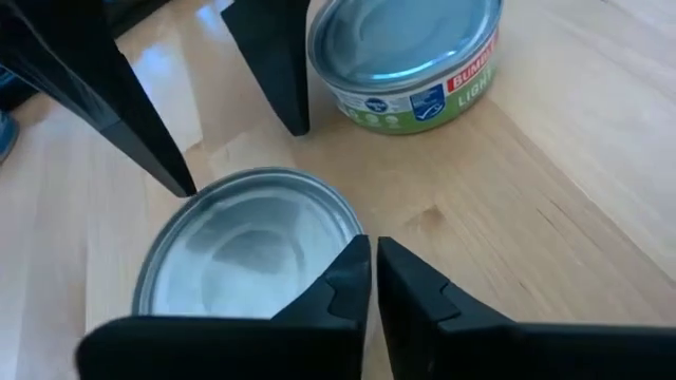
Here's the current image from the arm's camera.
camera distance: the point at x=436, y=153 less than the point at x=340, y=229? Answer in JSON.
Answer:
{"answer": false}
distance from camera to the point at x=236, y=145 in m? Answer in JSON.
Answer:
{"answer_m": 0.184}
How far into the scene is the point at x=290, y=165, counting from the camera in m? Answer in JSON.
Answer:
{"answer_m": 0.166}
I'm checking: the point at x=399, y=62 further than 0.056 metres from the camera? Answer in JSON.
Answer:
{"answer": true}
